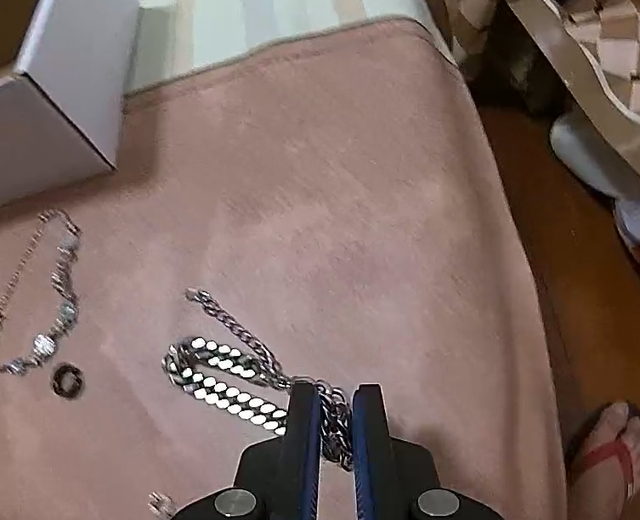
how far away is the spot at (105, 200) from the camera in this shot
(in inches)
about 8.4 inches

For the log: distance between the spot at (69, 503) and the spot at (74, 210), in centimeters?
about 12.5 centimeters

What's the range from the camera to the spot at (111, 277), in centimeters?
about 19.8 centimeters

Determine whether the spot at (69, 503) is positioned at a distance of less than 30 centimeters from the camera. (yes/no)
yes

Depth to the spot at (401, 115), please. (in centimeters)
about 19.9 centimeters

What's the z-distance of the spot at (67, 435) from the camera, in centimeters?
about 17.6 centimeters

